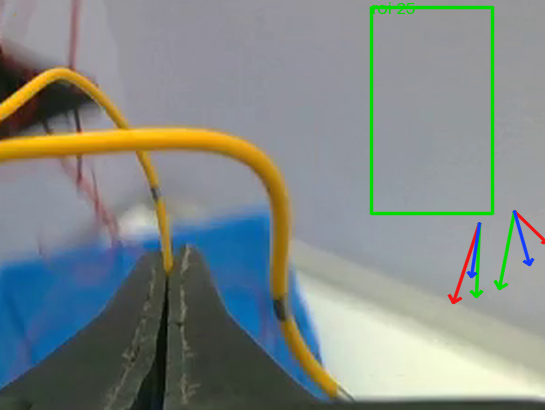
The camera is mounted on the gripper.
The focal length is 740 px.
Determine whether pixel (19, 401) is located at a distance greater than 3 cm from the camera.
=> yep
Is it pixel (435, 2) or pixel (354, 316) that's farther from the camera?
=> pixel (354, 316)
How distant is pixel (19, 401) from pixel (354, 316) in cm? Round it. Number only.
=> 75
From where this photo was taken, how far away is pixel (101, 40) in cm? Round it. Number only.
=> 89
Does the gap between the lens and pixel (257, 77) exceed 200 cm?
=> nope
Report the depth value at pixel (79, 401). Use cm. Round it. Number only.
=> 7
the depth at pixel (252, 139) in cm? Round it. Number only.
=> 90
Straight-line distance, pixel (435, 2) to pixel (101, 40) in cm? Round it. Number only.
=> 43
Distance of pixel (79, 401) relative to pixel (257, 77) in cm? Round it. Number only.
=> 78
